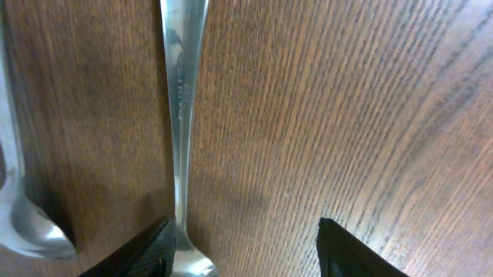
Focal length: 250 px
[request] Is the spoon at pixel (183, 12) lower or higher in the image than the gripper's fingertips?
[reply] higher
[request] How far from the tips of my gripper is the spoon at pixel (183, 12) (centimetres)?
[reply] 8.3 cm
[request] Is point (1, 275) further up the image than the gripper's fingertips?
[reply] no
